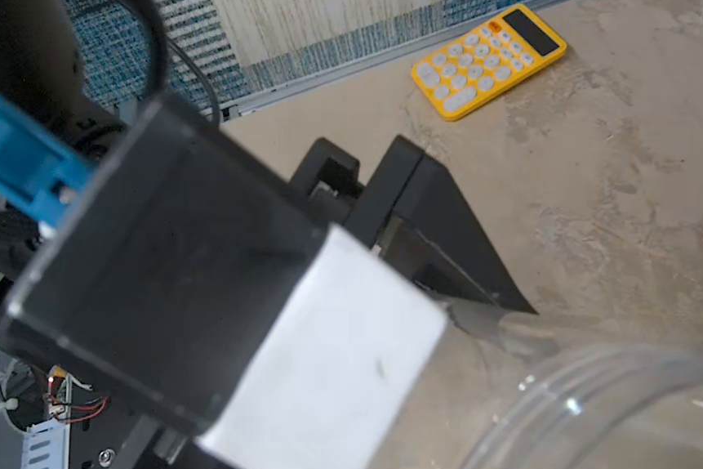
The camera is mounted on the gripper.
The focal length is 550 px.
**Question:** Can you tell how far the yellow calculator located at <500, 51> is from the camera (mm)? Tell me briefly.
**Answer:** The yellow calculator located at <500, 51> appears at a camera distance of 565 millimetres.

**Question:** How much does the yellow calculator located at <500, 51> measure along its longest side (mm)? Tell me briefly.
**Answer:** The span of the yellow calculator located at <500, 51> along its longest direction is 140 millimetres.

